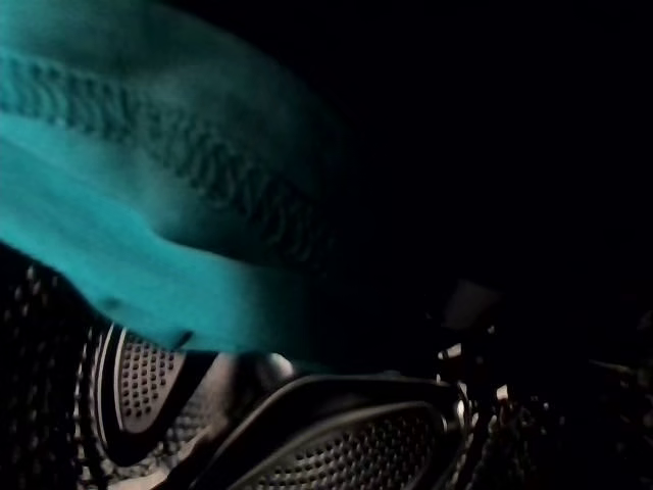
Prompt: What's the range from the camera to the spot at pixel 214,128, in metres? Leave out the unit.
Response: 0.041

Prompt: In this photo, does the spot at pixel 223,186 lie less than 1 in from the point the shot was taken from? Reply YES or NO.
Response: NO

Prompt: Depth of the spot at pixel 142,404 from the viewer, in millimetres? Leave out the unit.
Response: 96

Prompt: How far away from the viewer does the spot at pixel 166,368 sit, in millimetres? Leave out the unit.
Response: 99

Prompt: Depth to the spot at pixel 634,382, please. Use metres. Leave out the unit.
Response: 0.082

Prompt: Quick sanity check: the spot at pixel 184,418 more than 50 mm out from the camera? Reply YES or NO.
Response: YES

